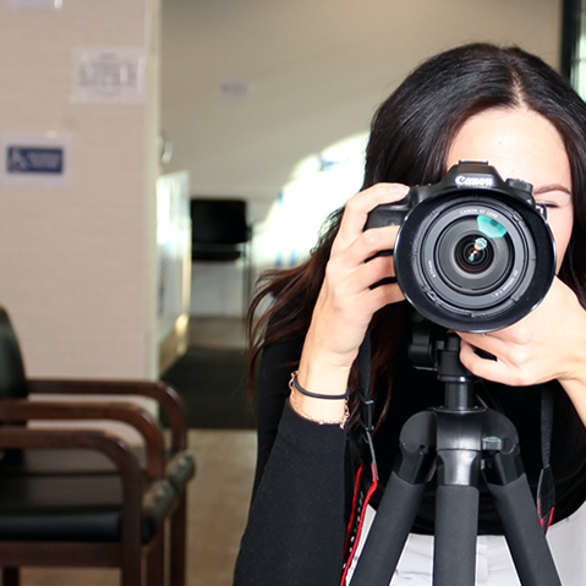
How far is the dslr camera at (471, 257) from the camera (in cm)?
102.3
